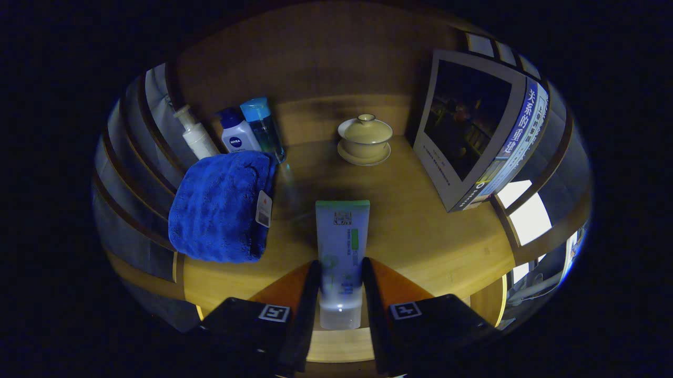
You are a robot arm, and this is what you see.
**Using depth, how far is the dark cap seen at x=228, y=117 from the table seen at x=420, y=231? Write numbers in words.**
Three hundred forty millimetres

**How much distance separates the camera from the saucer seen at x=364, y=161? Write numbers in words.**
Two hundred sixty-seven millimetres

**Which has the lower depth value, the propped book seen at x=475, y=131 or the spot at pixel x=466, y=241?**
The propped book seen at x=475, y=131

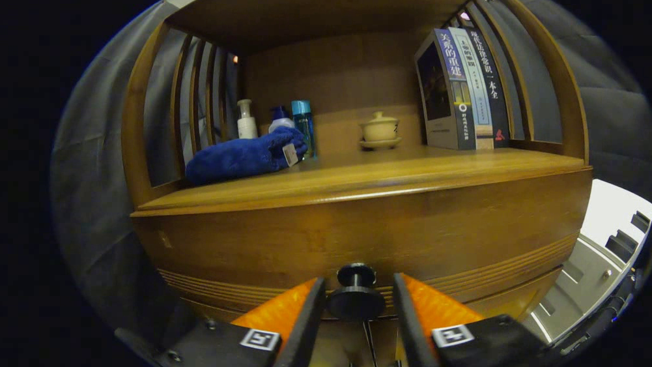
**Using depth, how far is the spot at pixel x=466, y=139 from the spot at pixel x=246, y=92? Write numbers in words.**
Five hundred twenty-nine millimetres

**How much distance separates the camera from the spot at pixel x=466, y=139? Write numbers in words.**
Two hundred fifty-six millimetres

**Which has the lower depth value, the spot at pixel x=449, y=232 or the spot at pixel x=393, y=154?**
The spot at pixel x=449, y=232

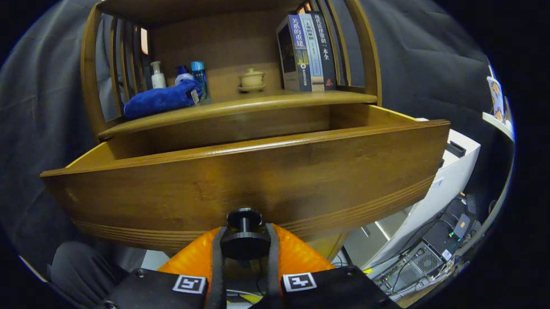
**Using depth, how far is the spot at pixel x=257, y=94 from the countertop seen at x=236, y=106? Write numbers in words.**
One hundred seventy-nine millimetres

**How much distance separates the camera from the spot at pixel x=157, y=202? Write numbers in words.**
One hundred twenty-seven millimetres

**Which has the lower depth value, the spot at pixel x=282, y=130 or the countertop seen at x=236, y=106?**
The countertop seen at x=236, y=106

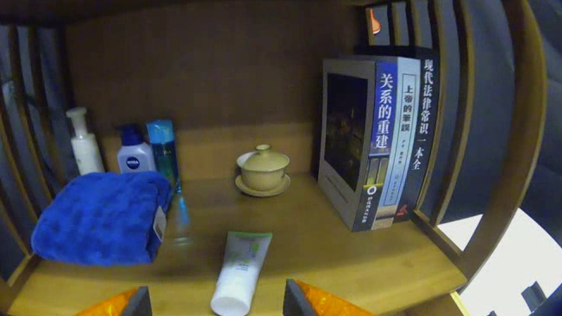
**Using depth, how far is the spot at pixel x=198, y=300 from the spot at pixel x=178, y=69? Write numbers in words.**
Three hundred ninety-five millimetres

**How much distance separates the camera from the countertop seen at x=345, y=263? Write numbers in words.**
Three hundred eleven millimetres

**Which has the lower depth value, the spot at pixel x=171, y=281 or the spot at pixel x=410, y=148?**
The spot at pixel x=171, y=281

